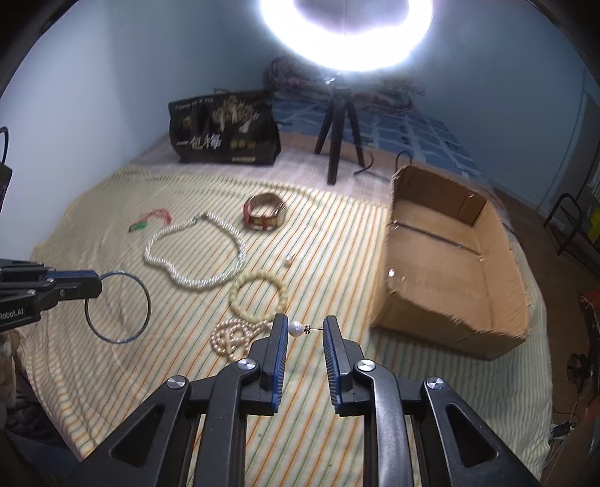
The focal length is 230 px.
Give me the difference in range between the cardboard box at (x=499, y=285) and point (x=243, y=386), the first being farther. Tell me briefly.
141 millimetres behind.

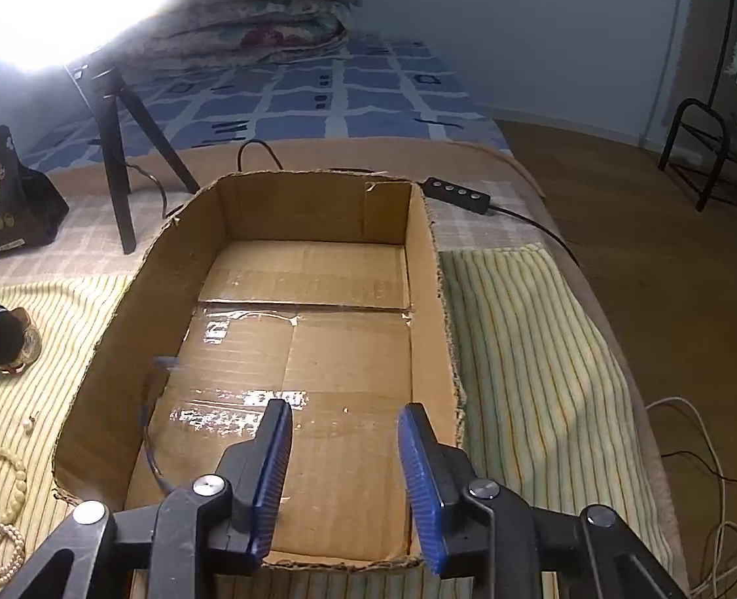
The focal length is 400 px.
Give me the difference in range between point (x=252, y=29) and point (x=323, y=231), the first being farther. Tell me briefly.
526 millimetres behind.

